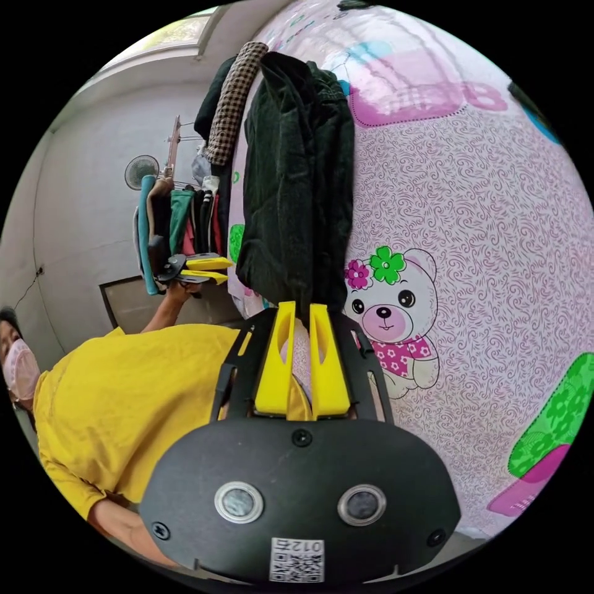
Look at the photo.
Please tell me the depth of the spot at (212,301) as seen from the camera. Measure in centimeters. Estimated at 218.1cm.
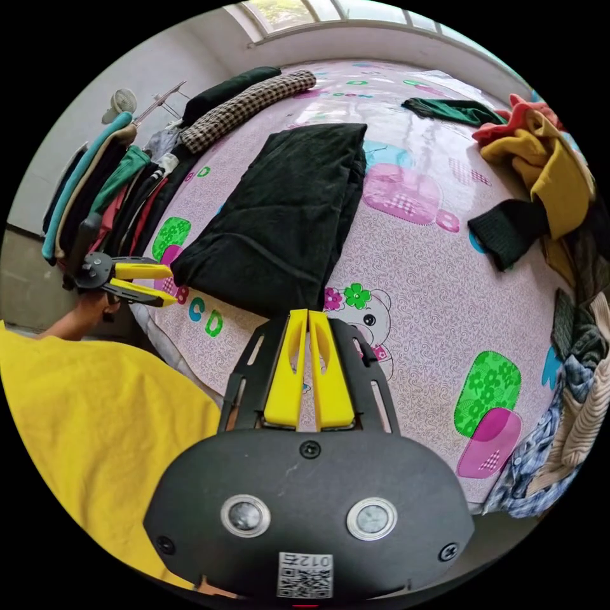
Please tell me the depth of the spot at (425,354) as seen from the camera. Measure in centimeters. Estimated at 19.5cm.
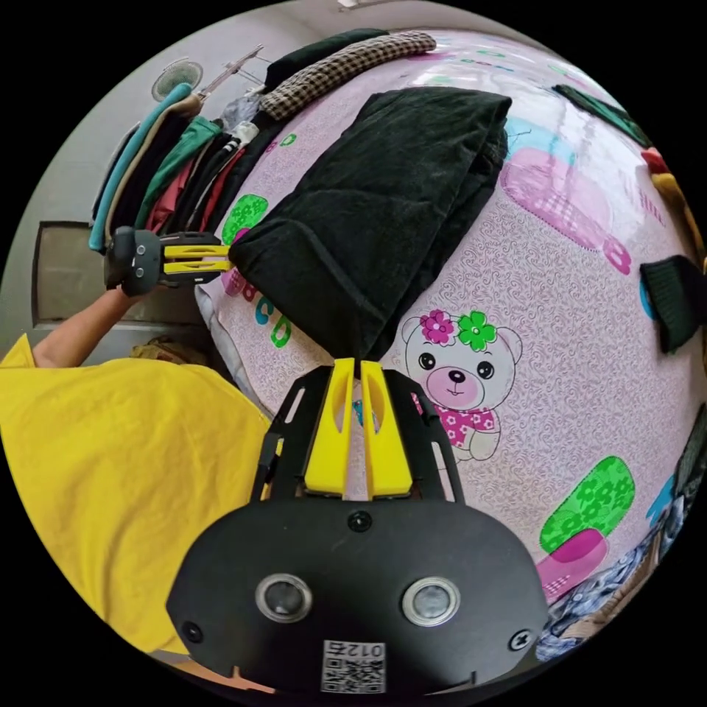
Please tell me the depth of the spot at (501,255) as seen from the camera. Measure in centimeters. Estimated at 14.8cm.
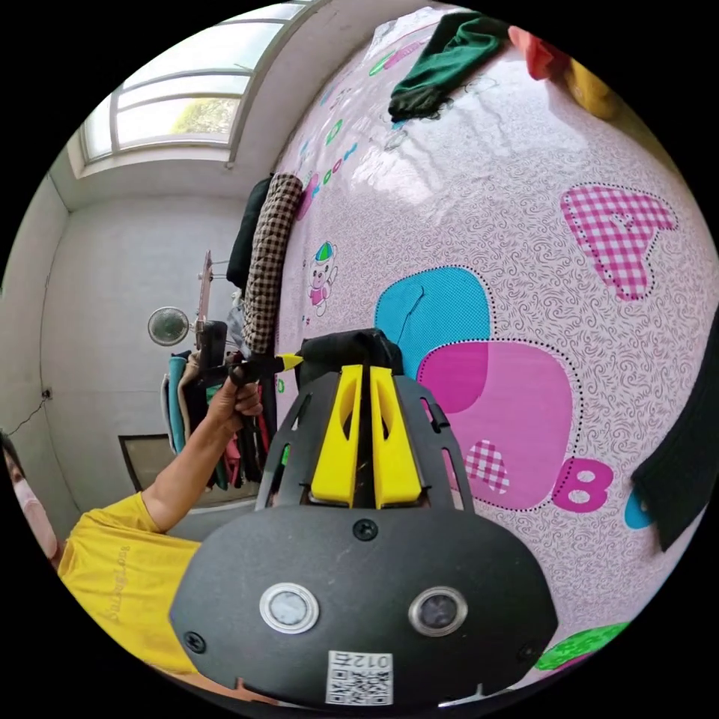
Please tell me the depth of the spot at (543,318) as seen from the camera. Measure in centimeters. Estimated at 10.5cm.
